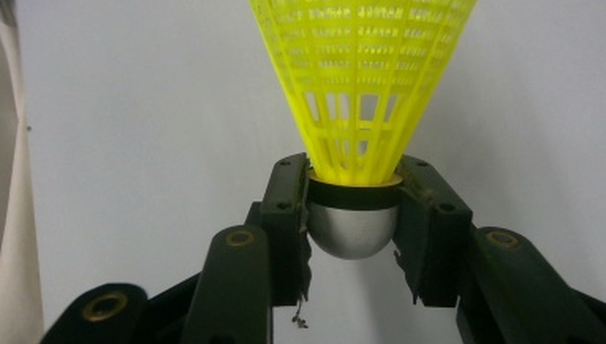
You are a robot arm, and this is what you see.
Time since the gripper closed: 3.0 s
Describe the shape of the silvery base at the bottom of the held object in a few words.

Rounded, like a half-sphere

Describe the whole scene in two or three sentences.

A dark two-fingered gripper is holding a bright yellow shuttlecock by its silvery base. The background is a plain, pale grey surface, with a strip of beige material along the left edge.

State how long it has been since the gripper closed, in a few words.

3.0 s

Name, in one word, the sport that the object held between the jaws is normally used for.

Badminton

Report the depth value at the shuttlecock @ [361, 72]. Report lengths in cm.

Maybe 6.1 centimetres.

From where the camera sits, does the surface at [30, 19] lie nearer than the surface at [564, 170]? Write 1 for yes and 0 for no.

0

